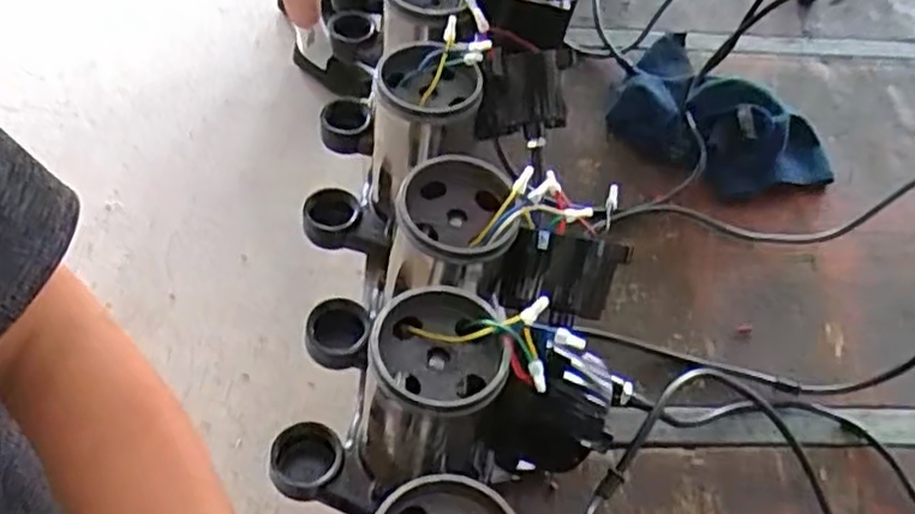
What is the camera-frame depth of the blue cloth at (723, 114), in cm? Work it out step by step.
Opposite edges: (641, 57), (830, 183)
Real span parallel to the image plane ≈ 25.6 cm
Apparent span = √((830 - 641)² + (183 - 57)²) = 227 px
Focal length ≈ 780 px
Distance = focal length · real span / apparent span = 780 · 25.6 / 227 = 88.0 cm
